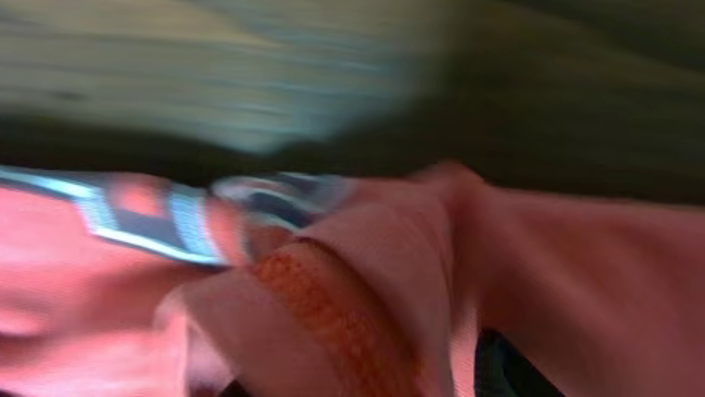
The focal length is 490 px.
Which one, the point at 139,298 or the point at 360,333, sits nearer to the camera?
the point at 360,333

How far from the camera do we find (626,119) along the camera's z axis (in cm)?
10.5

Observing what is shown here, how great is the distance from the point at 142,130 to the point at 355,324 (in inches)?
3.33

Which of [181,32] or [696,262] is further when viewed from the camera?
[181,32]

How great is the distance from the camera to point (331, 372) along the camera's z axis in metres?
0.08

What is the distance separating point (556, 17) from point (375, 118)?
1.83 inches

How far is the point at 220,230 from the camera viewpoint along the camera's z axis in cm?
11.1

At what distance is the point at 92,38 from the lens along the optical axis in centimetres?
12.9

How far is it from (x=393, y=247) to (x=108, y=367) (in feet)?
0.25

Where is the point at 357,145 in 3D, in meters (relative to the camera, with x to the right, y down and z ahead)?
(0.001, -0.013, 0.120)

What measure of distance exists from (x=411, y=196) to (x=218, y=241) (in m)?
0.04

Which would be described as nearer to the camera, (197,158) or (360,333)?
(360,333)

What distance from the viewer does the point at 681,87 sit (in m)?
0.10

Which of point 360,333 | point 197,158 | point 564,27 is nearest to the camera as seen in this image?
point 360,333

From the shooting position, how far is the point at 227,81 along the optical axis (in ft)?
0.41

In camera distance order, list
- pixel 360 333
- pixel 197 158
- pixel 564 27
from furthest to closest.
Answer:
pixel 197 158 → pixel 564 27 → pixel 360 333

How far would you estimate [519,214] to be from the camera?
10.5 cm

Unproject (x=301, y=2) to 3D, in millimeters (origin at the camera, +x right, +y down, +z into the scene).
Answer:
(-12, -46, 115)

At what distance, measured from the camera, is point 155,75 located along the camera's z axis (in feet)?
0.42

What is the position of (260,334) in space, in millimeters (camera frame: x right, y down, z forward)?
(-14, 22, 79)

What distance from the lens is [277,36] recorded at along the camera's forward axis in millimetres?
118

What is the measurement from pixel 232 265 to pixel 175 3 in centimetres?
6.6
